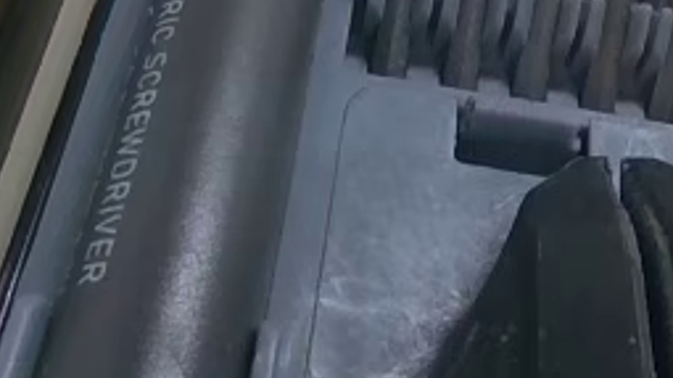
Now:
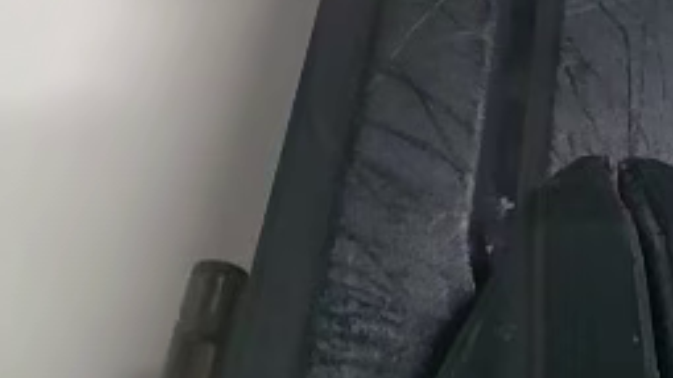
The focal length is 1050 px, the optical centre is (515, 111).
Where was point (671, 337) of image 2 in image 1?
on the gripper
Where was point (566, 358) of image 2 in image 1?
on the gripper
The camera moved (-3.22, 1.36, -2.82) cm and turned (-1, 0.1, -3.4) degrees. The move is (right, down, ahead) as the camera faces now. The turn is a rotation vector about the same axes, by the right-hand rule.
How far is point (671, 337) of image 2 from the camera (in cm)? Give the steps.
Same point in image 1: it moves with the camera, so can't triangulate
Estimated depth ~ 6.6 cm
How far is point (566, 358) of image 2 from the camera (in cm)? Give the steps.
Same point in image 1: it moves with the camera, so can't triangulate
Estimated depth ~ 6.5 cm
